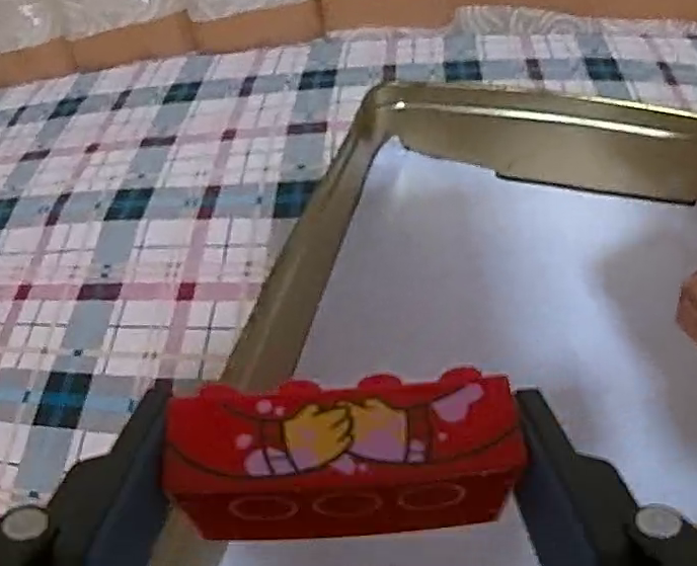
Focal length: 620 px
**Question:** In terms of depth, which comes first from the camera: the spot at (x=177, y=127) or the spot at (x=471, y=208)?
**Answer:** The spot at (x=471, y=208).

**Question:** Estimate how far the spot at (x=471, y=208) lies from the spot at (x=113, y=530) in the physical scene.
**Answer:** Roughly 7.9 in.

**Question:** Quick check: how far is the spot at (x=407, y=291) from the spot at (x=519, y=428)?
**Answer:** Roughly 4.8 in.

